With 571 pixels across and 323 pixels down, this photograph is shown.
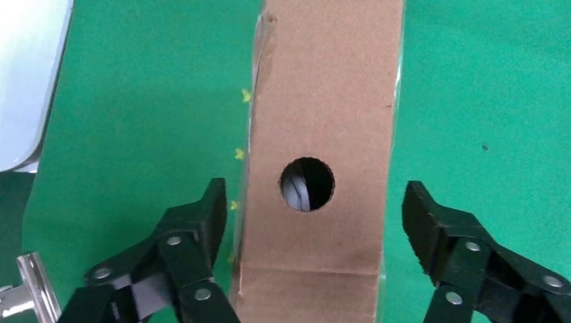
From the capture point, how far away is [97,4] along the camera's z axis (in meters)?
0.360

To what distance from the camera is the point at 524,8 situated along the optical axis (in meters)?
0.389

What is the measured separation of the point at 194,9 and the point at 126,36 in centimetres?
7.1

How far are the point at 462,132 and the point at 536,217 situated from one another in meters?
0.124

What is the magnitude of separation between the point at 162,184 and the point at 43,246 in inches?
5.05

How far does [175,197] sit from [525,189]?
36.6 centimetres

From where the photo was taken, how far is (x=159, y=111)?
35.1cm

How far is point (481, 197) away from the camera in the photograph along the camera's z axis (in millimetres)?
374

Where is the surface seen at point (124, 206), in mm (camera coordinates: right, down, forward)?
(-154, 43, 344)

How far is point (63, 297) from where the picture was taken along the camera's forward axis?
13.31 inches

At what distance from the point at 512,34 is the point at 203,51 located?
0.330 metres

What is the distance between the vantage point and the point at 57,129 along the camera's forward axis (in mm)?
353

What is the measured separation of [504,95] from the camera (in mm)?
381

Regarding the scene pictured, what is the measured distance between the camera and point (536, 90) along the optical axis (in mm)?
383

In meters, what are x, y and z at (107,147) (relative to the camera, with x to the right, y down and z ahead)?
(-0.171, -0.013, 0.347)

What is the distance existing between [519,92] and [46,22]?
1.652 ft

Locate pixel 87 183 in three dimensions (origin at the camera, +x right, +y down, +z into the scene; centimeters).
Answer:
(-18.9, 2.1, 34.5)

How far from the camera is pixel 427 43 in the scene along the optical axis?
0.380 meters
